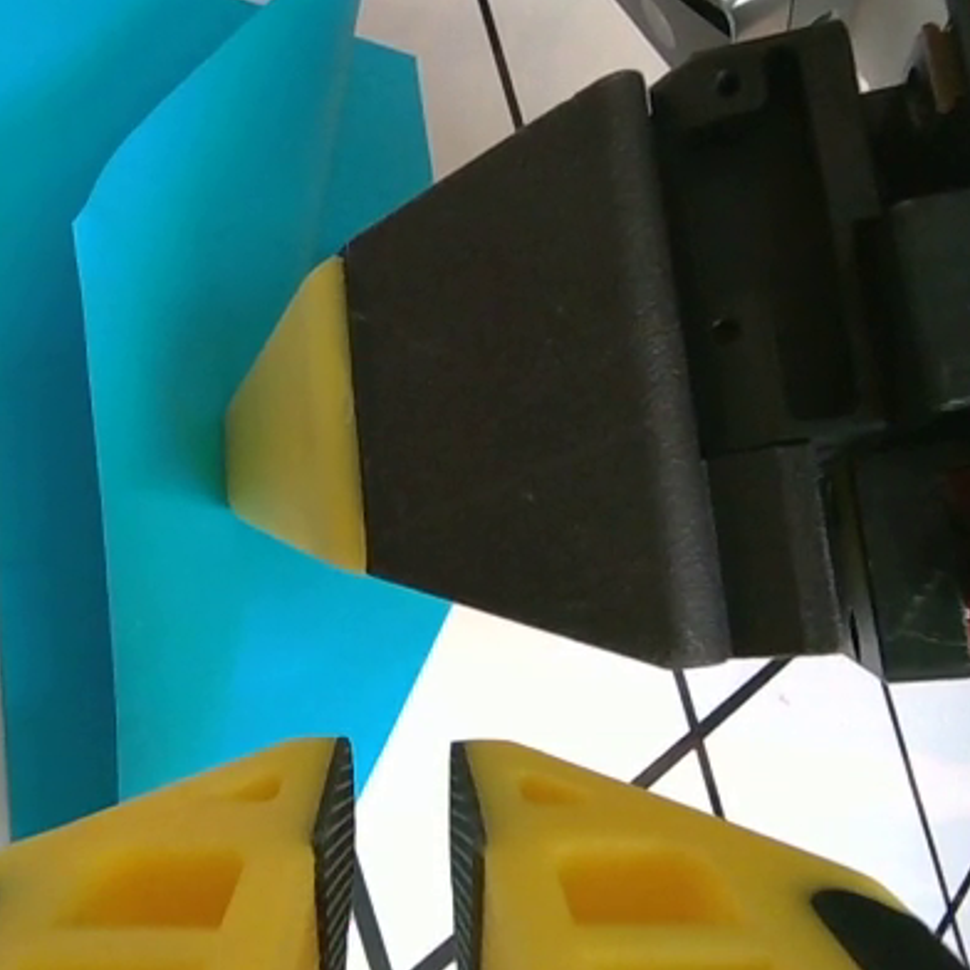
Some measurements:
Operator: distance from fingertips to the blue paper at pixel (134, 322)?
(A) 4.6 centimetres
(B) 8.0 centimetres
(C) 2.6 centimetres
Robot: B
